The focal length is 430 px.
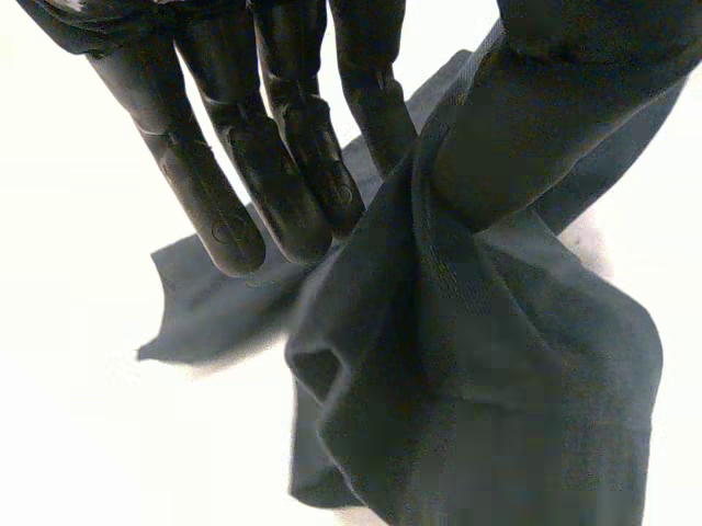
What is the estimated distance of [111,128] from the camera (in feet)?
2.306

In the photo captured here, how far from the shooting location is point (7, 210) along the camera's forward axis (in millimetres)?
681

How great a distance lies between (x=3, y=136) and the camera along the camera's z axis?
2.112 feet

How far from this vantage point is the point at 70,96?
66.2cm

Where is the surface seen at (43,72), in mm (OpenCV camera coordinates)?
(-460, -290, 637)

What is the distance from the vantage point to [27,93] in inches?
25.07

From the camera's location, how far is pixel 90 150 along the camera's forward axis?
701 millimetres

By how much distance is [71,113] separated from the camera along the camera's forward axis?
2.199ft

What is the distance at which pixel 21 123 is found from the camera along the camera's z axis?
0.647 meters

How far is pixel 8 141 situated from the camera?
0.649 metres
